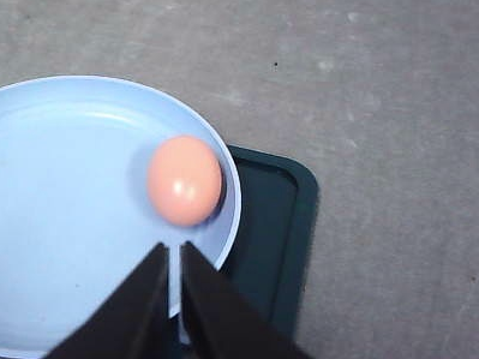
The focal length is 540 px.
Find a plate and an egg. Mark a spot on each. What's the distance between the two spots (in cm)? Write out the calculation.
Plate: at (13, 214), depth ~ 31.9 cm
Egg: at (184, 178), depth ~ 29.5 cm
Offset across the image ~ 10.2 cm
Depth offset = 31.9 - 29.5 = 2.4 cm
Straight-line distance = sqrt(offset across the image**2 + depth offset**2) = sqrt(10.2**2 + 2.4**2) = 10.5 cm
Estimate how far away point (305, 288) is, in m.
0.296
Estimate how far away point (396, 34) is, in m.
0.480
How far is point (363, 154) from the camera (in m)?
0.372
